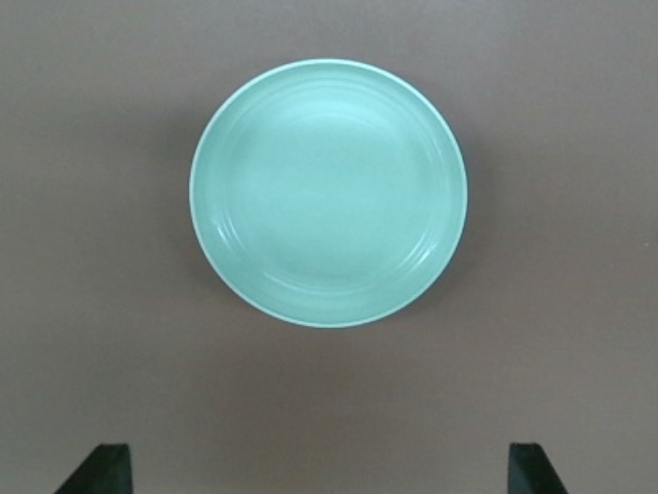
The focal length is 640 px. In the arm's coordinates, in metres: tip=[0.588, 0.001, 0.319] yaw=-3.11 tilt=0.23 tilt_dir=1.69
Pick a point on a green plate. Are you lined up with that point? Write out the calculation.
Green plate: pixel (329, 177)
Where the gripper would land: (338, 167)
Error right in the picture ≈ -0.006 m
Error up in the picture ≈ -0.007 m
Picture right, in the arm's axes = (cos(yaw), sin(yaw)) = (cos(-3.11), sin(-3.11)) = (-1.000, -0.032)
Picture up, in the arm's axes = (-sin(yaw), cos(yaw)) = (0.032, -1.000)
Move = error right · picture right + error up · picture up = -0.006 · (-1.000, -0.032) + (-0.007) · (0.032, -1.000) = (0.006, 0.007) m
New position = tip + move = (0.588, 0.001) + (0.006, 0.007) = (0.594, 0.008) m
Length of the move = √(0.006² + 0.007²) = 0.009 m
Lined up (within 0.02 m)? 0.009 < 0.02, so yes
